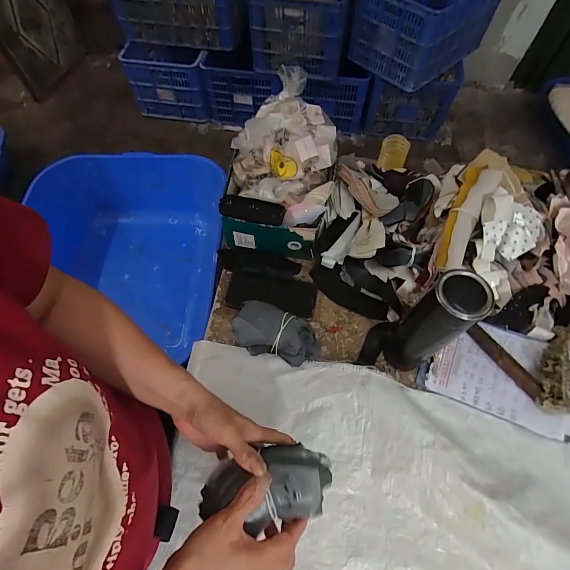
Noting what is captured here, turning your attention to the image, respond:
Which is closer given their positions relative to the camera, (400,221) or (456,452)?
(456,452)

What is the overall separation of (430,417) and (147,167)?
90.3 cm

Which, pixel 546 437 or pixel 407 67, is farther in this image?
pixel 407 67

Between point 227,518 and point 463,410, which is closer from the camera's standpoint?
point 227,518

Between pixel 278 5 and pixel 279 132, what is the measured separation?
117.8cm

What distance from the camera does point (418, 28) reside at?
1477 mm

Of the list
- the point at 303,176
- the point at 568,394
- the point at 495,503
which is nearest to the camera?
the point at 495,503

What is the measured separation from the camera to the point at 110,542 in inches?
9.23

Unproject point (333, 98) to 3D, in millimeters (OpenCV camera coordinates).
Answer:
(256, -974, 1792)

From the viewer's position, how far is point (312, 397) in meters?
0.524

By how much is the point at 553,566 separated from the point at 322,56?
179.8 centimetres

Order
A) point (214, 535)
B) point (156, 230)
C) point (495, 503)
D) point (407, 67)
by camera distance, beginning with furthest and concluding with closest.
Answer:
point (407, 67) > point (156, 230) > point (495, 503) > point (214, 535)

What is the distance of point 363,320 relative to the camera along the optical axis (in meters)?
0.604

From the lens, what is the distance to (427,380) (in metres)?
0.546

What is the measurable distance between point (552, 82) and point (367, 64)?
114.6cm

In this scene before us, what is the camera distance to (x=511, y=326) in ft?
1.898

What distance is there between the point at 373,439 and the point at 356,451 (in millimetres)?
31

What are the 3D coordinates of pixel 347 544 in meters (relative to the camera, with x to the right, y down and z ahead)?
(0.084, 0.349, 0.439)

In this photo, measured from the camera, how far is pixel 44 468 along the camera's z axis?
0.177 metres

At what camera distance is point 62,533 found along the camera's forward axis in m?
0.185

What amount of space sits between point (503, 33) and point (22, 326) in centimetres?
281.7

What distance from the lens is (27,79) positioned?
73.06 inches

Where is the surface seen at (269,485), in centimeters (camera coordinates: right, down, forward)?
(-1.5, 19.8, 32.3)
